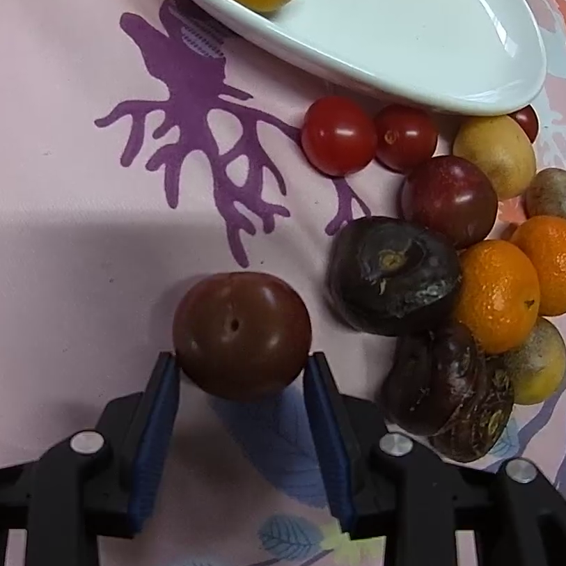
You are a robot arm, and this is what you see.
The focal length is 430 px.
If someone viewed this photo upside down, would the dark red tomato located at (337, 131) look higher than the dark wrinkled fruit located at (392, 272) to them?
No
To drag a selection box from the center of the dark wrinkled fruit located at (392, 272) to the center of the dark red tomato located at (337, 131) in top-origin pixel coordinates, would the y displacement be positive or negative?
Negative
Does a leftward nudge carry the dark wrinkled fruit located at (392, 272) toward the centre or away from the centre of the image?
Toward the centre
